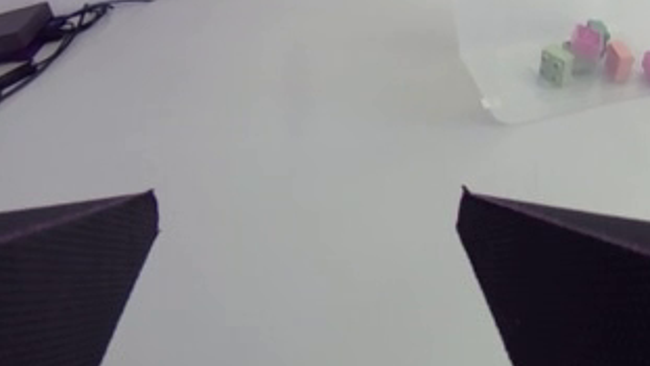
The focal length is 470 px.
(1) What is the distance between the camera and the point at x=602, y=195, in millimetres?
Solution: 347 mm
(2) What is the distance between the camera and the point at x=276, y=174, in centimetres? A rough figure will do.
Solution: 42 cm
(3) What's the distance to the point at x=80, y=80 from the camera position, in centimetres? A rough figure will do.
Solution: 59 cm
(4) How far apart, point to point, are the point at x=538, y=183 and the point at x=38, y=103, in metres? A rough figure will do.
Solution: 0.61 m
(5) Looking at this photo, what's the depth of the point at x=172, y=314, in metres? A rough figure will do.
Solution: 0.33 m
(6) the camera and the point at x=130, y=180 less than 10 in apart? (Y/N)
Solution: N
